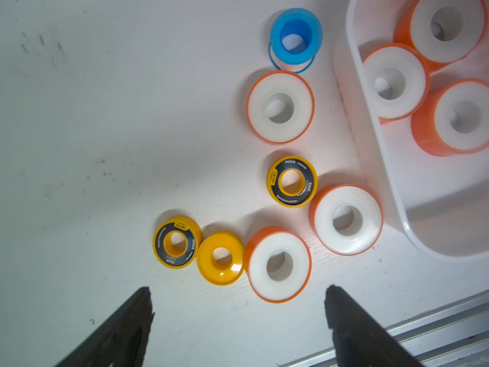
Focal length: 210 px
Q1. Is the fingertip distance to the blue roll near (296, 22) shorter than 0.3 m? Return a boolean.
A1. true

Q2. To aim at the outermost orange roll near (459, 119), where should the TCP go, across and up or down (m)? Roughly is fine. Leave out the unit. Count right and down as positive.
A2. [0.22, -0.05]

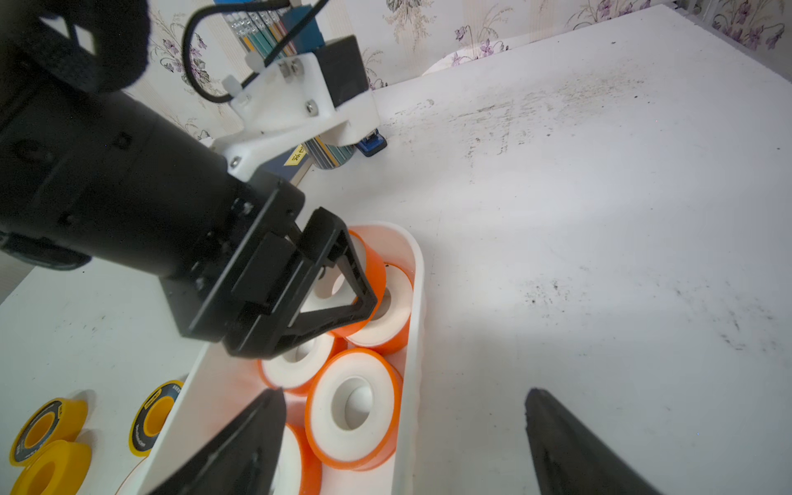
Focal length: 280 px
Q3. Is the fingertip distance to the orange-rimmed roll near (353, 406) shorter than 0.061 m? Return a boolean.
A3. false

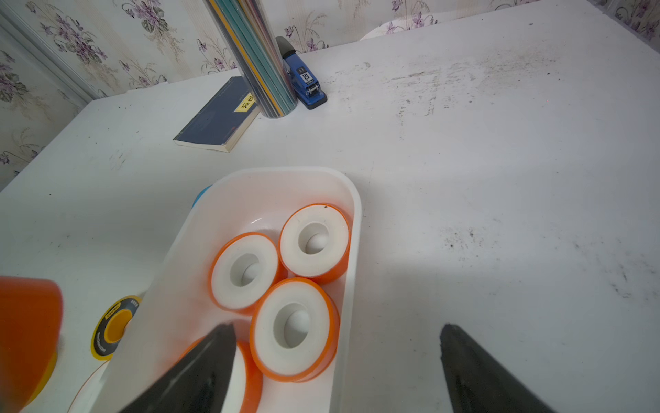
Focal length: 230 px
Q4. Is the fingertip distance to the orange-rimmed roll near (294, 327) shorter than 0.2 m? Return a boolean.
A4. true

